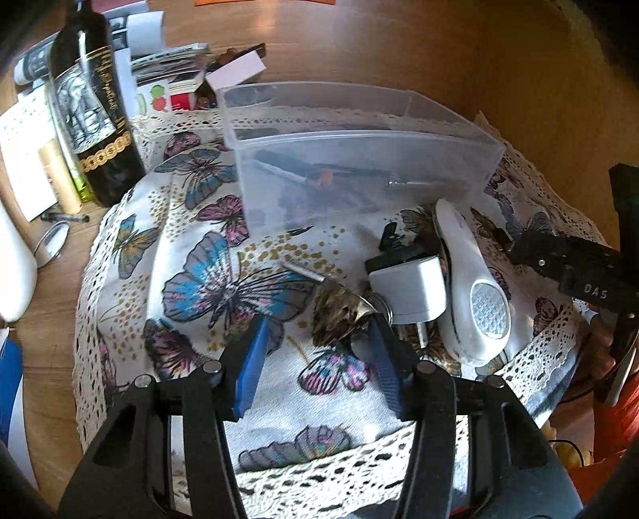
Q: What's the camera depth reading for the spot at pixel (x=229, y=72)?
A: 224 mm
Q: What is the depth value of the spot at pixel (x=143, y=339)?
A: 101 mm
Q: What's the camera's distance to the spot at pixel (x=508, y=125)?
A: 308 mm
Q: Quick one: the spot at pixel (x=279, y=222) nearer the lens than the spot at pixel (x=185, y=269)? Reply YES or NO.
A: NO
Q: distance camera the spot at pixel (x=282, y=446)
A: 87 mm
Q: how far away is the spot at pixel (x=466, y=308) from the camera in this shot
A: 109 mm
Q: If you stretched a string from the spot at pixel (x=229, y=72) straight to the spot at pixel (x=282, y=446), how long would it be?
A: 358 mm
